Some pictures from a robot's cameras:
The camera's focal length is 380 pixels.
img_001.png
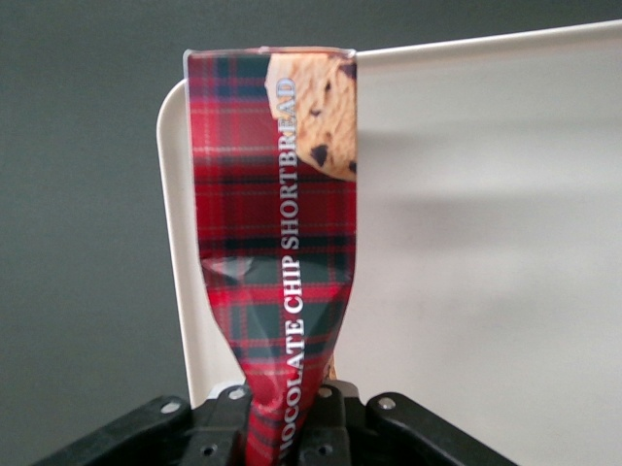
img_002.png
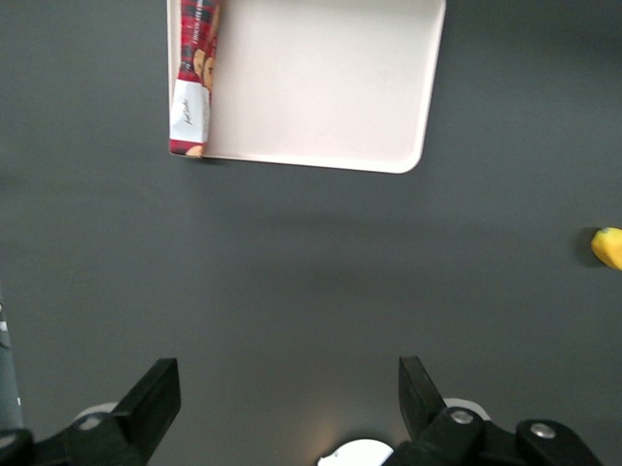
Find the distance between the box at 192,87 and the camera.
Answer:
~515 millimeters
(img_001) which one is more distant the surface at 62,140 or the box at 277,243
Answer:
the surface at 62,140
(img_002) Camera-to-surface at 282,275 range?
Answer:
~635 millimeters
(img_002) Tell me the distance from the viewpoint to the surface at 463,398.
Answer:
~716 millimeters
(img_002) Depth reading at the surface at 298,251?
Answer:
~623 millimeters
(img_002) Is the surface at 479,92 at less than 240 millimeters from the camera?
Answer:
no
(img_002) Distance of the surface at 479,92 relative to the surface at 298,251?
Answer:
~365 millimeters
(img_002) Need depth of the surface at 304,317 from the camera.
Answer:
~660 millimeters
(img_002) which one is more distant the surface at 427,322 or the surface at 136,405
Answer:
the surface at 427,322
